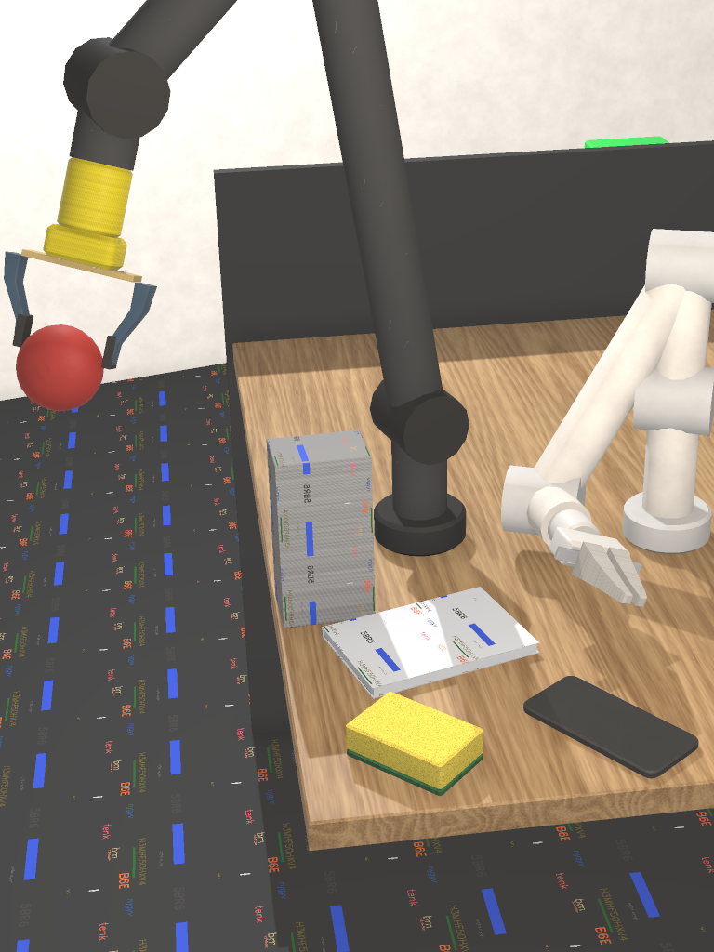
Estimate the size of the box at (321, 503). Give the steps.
Physical span ≈ 18.9 cm
Edges: (318, 434), (328, 622)
Span in the image = √((328 − 318)² + (622 − 434)²) = 188 px
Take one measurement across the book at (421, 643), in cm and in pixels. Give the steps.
Physical span ≈ 17.7 cm
Edges: (344, 663), (514, 620)
Span in the image = √((514 − 344)² + (663 − 620)²) = 175 px
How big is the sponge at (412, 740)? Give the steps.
Physical span ≈ 10.8 cm
Edges: (357, 716), (472, 767)
Span in the image = √((472 − 357)² + (767 − 716)²) = 126 px
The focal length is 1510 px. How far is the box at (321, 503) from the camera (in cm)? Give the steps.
Depth = focal length × physical span ÷ span in the image = 1510 × 18.9 ÷ 188 = 151.8 cm
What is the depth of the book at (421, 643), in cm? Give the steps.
Depth = focal length × physical span ÷ span in the image = 1510 × 17.7 ÷ 175 = 152.7 cm
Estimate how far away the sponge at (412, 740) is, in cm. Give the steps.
Depth = focal length × physical span ÷ span in the image = 1510 × 10.8 ÷ 126 = 129.4 cm
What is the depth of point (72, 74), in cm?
137.2
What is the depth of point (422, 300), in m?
1.529
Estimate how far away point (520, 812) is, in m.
1.257
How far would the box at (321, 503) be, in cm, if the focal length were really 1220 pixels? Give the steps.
Depth = focal length × physical span ÷ span in the image = 1220 × 18.9 ÷ 188 = 122.6 cm
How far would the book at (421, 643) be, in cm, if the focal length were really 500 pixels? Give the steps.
Depth = focal length × physical span ÷ span in the image = 500 × 17.7 ÷ 175 = 50.6 cm
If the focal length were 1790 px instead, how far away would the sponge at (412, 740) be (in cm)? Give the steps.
Depth = focal length × physical span ÷ span in the image = 1790 × 10.8 ÷ 126 = 153.4 cm
